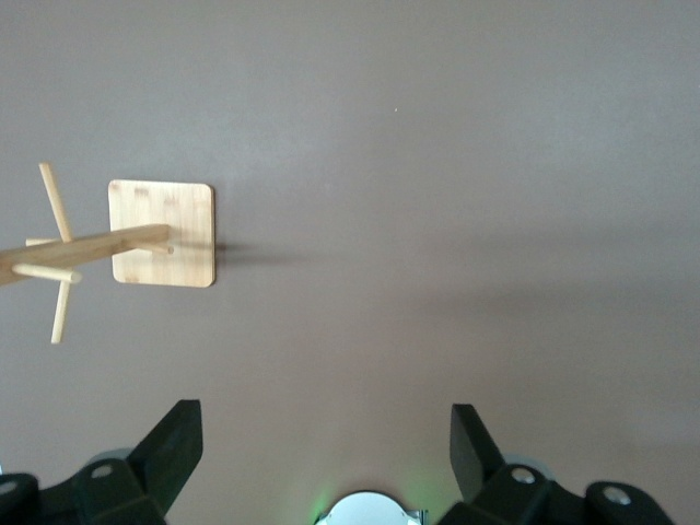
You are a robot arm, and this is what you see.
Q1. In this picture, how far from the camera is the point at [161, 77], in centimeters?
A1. 62.5

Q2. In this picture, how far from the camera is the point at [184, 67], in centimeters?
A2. 62.1

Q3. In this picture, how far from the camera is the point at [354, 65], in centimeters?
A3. 61.3

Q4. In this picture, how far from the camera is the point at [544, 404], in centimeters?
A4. 69.9

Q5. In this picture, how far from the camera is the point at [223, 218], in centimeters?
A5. 66.1

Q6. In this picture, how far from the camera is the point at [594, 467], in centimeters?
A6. 71.8

